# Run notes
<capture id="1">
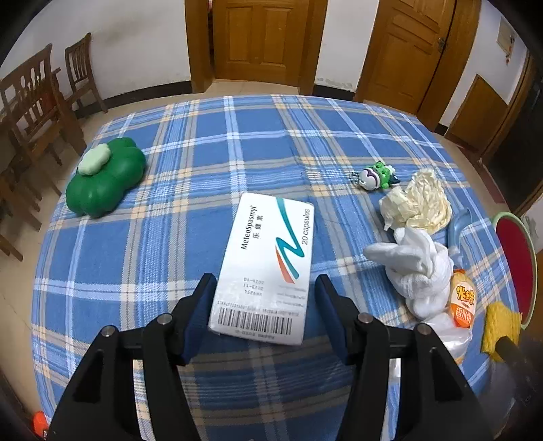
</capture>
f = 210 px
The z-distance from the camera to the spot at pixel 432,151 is 23.2 centimeters.
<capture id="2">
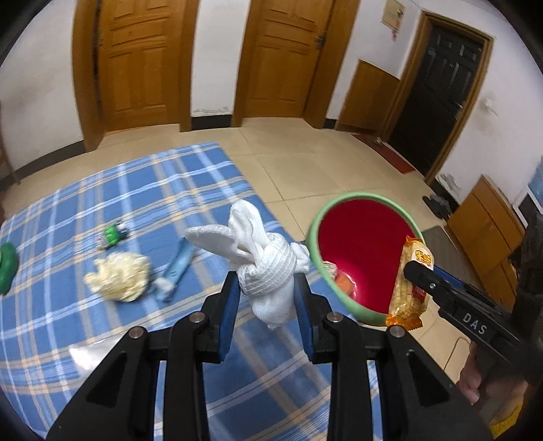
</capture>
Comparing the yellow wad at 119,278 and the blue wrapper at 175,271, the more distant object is the blue wrapper.
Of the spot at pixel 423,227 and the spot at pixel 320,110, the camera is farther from the spot at pixel 320,110.
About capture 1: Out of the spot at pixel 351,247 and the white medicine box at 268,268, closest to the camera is the white medicine box at 268,268.
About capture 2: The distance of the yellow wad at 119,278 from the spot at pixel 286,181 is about 119.9 centimeters.
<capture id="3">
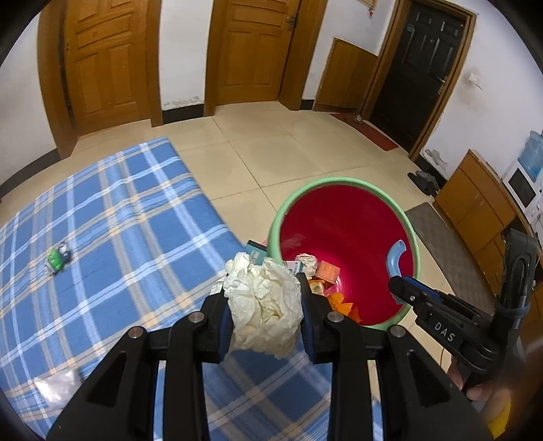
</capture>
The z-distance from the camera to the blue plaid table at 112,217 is 20.6 centimeters.
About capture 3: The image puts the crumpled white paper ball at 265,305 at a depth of 9.2 centimeters.
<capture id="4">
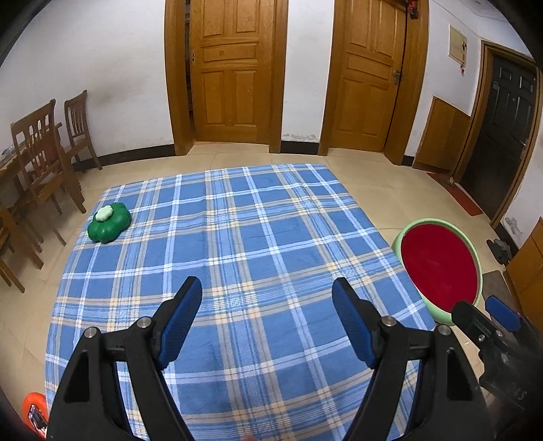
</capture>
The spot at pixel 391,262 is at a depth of 27.8 centimeters.
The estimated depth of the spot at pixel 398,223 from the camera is 120.6 centimeters.
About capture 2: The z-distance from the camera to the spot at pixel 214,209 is 27.6 centimeters.
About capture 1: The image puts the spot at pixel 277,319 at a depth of 9.8 centimeters.
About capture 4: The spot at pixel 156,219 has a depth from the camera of 33.3 centimeters.
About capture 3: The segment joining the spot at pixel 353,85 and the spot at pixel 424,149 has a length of 107.6 centimeters.
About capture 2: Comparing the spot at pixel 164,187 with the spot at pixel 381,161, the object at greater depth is the spot at pixel 381,161.
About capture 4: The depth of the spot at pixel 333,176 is 45.7 centimeters.
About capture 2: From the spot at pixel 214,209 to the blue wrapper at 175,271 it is 10.6 centimeters.
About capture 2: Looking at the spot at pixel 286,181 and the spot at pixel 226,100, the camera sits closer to the spot at pixel 286,181.
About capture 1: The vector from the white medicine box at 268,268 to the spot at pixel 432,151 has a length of 31.0 centimeters.
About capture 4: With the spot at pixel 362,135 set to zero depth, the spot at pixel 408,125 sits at -36.1 centimeters.
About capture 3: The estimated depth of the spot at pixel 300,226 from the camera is 40.2 centimeters.
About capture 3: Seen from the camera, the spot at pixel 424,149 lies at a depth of 164.9 centimeters.
